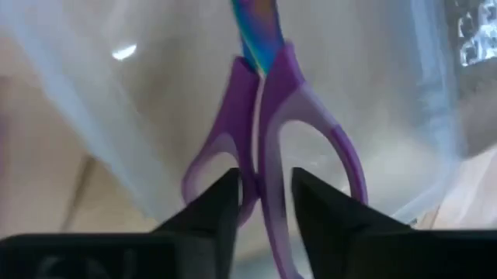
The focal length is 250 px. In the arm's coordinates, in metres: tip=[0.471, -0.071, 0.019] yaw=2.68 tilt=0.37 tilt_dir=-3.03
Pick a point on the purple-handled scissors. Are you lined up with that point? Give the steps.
Purple-handled scissors: pixel (264, 147)
Where the gripper would land: (272, 183)
Offset right in the image ~ -0.005 m
Offset up in the image ~ 0.017 m
Image right, in the arm's axes = (cos(yaw), sin(yaw)) = (cos(2.68), sin(2.68)) = (-0.895, 0.445)
Image up, in the arm's axes = (-sin(yaw), cos(yaw)) = (-0.445, -0.895)
Move = offset right * image right + offset up * image up = -0.005 * (-0.895, 0.445) + 0.017 * (-0.445, -0.895) = (-0.003, -0.017) m
Goal = tip + move = (0.471, -0.071) + (-0.003, -0.017) = (0.468, -0.088) m
Distance to move = sqrt((-0.003)**2 + (-0.017)**2) = 0.017 m
Lined up (within 0.02 m)? 0.017 < 0.02, so yes
